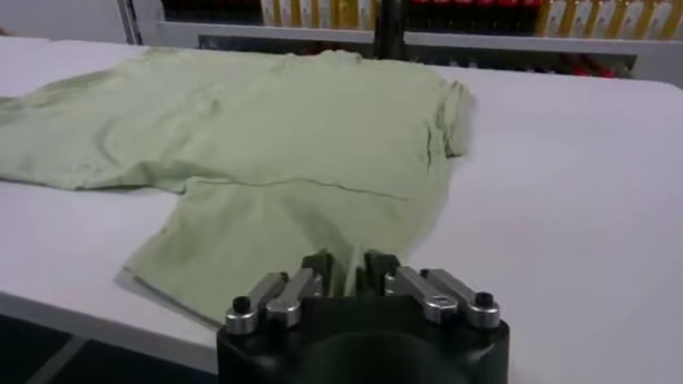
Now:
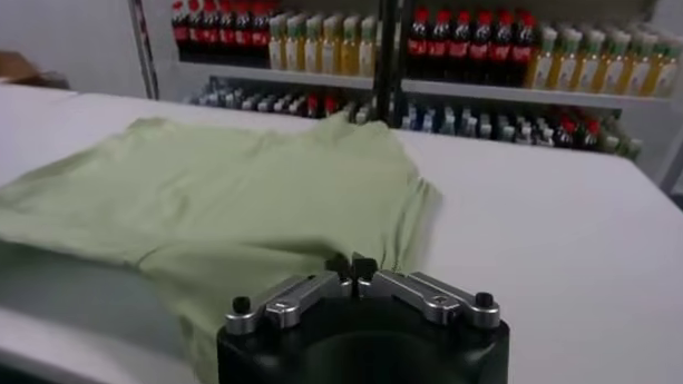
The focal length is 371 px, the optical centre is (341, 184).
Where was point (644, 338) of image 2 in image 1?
out of view
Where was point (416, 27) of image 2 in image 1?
out of view
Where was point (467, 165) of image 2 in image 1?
[493, 93]
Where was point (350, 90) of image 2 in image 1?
[349, 45]
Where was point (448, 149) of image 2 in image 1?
[469, 80]
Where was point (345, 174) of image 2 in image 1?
[358, 102]
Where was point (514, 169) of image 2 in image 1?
[546, 96]
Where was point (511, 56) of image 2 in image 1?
[522, 0]
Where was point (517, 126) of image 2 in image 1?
hidden
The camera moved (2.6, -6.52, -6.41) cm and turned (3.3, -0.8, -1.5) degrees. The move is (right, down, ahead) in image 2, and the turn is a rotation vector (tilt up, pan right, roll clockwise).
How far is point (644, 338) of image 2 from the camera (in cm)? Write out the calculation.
Match in image 1: out of view, so can't triangulate
Depth ≈ 32.3 cm
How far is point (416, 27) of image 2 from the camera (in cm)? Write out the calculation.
Match in image 1: out of view, so can't triangulate
Depth ≈ 130.6 cm
